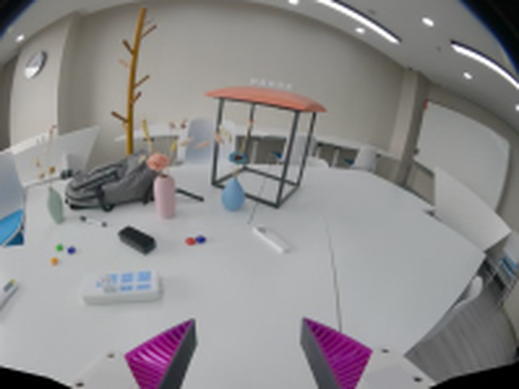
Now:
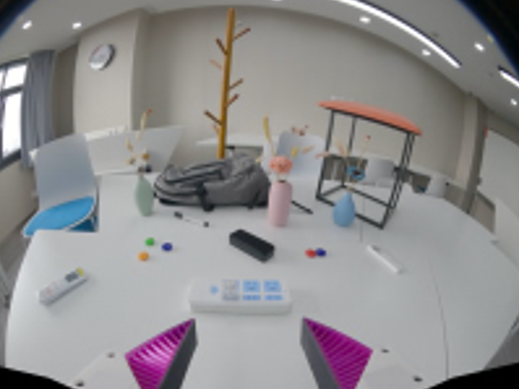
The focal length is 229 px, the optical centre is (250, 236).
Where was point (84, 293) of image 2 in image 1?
[17, 300]
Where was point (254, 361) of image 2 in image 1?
[128, 343]
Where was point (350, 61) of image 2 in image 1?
[274, 43]
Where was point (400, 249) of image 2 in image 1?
[293, 227]
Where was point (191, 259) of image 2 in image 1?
[88, 259]
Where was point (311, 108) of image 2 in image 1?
hidden
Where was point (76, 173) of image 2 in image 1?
[9, 189]
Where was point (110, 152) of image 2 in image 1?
[37, 161]
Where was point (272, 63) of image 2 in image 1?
[192, 52]
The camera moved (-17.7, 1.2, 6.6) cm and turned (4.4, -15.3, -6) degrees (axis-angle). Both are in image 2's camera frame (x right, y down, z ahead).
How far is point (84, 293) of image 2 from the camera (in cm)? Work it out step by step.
In image 1: (17, 300)
Lens distortion: too large to triangulate
Estimated depth ≈ 43.4 cm
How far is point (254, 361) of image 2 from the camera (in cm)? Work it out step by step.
In image 1: (128, 343)
Lens distortion: too large to triangulate
Estimated depth ≈ 36.3 cm
